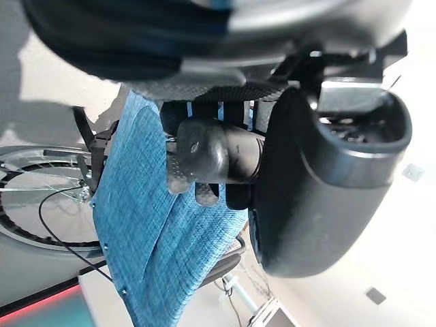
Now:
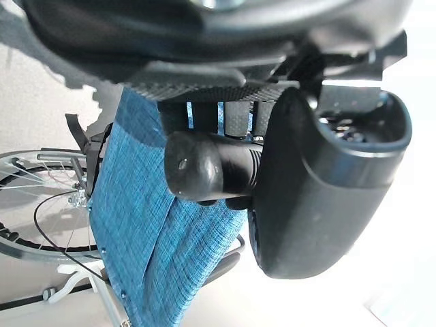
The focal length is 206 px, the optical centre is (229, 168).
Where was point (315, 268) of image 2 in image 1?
on the gripper
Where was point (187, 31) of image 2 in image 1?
on the gripper
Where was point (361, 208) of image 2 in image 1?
on the gripper
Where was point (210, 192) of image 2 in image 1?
moved
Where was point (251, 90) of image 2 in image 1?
on the gripper
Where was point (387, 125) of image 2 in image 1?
on the gripper
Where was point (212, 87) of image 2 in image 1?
on the gripper
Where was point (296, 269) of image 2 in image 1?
on the gripper
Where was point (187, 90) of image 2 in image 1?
on the gripper
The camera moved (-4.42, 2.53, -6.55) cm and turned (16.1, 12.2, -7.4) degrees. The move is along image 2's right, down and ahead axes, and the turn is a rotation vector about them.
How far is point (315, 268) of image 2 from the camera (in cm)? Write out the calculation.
Match in image 1: it moves with the camera, so can't triangulate
Depth by eye ≈ 6.9 cm
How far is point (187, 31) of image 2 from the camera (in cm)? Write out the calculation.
Match in image 1: it moves with the camera, so can't triangulate
Depth by eye ≈ 4.6 cm
